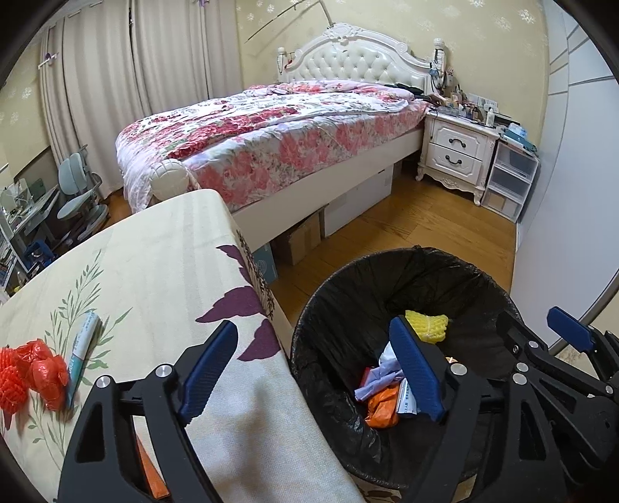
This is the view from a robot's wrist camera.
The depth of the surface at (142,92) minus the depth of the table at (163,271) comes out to 138.5 cm.
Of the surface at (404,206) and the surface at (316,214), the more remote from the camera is the surface at (404,206).
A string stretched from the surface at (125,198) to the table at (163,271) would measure 54.6 cm.
